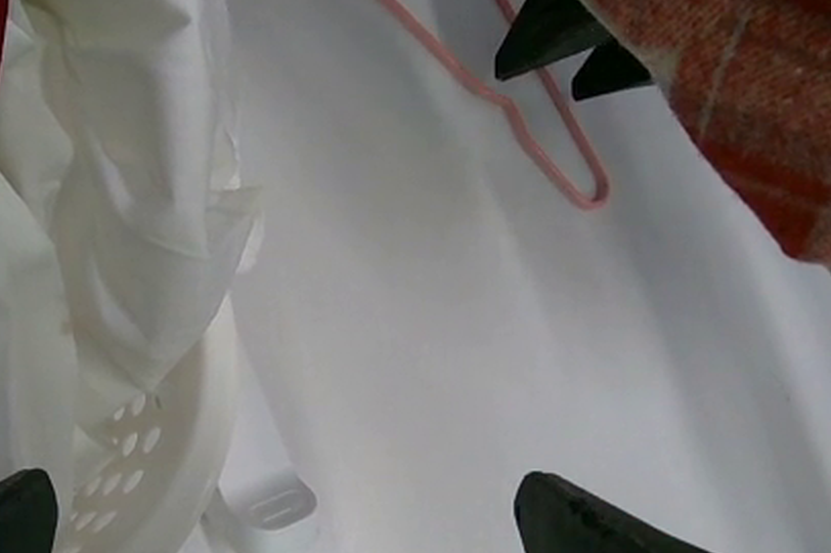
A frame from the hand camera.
How much farther forward along the gripper's axis is the white basket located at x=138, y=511 than the fingertips, in inches?
Roughly 0.5 inches

The white basket, relative to the gripper: left side or right side?
Left

